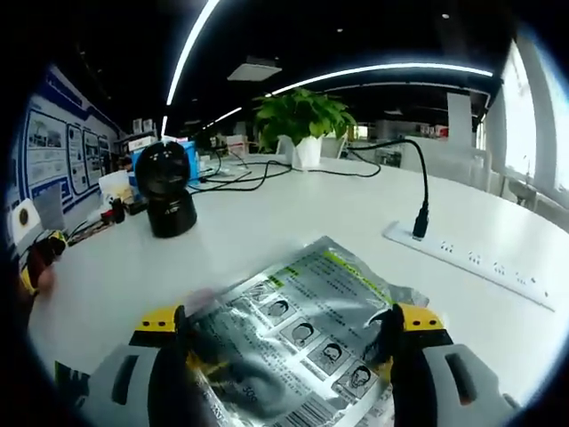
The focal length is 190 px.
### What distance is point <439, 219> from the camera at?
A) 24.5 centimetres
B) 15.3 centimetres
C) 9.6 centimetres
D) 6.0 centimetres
A

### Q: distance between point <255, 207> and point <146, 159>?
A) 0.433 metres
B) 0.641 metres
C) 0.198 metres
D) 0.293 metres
C

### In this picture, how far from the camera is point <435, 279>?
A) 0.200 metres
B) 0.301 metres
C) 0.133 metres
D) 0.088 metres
C

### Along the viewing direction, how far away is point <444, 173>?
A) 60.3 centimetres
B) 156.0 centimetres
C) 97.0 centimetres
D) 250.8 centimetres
A

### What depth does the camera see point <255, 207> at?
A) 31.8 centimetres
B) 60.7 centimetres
A

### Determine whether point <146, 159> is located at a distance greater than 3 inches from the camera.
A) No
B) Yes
B

